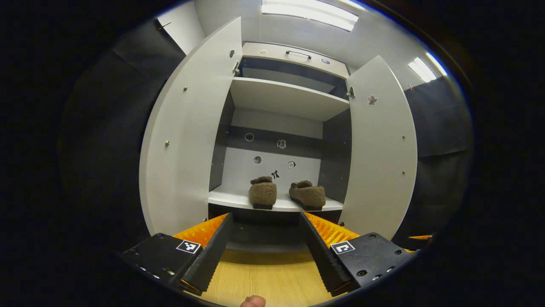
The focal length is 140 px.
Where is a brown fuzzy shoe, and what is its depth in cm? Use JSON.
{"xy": [262, 192], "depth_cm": 34.1}
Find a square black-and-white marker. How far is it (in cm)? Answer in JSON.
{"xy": [188, 244], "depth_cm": 6.2}
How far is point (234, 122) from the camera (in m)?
0.64
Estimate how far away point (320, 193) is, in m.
0.34
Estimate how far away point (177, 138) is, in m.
0.17
